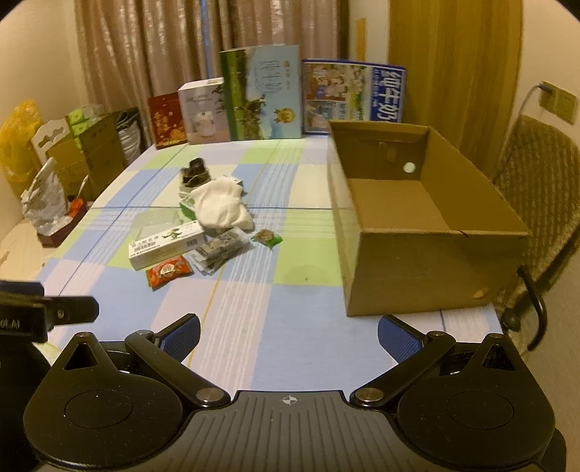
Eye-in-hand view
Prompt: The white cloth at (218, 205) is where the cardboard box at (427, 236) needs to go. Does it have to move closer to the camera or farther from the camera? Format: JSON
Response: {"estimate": "farther"}

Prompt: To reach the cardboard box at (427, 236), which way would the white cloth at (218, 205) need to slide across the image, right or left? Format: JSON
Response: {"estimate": "right"}

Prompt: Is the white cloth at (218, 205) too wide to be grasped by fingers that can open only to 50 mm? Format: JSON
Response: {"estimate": true}

